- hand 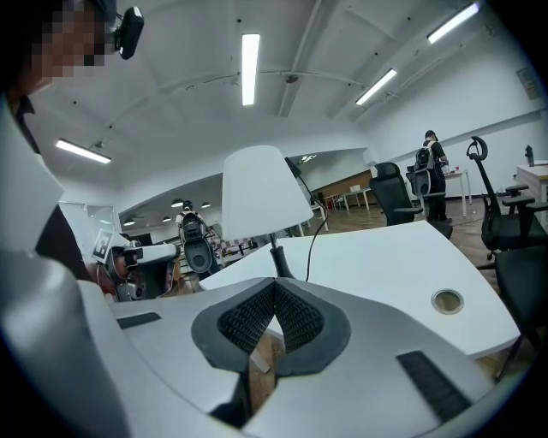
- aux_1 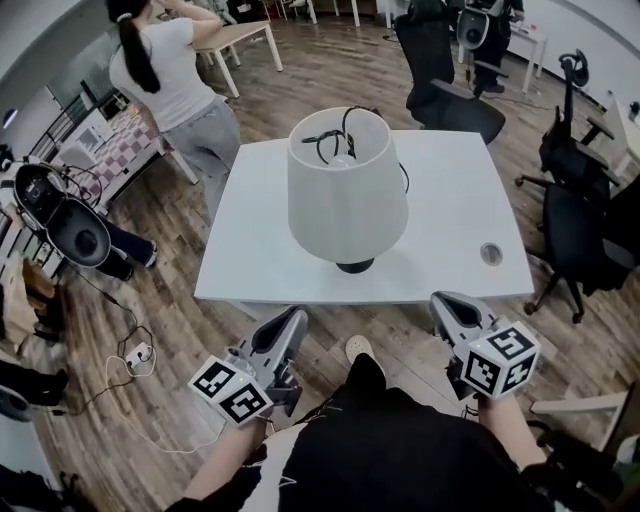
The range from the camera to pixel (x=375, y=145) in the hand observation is 10.8 ft.
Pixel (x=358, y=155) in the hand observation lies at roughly 13.5 ft from the camera.
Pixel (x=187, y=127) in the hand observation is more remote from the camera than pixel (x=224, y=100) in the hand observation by 1.2 ft.
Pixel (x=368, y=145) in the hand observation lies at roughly 11.7 ft from the camera.
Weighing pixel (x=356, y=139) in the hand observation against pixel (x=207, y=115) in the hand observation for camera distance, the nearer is pixel (x=207, y=115) in the hand observation.
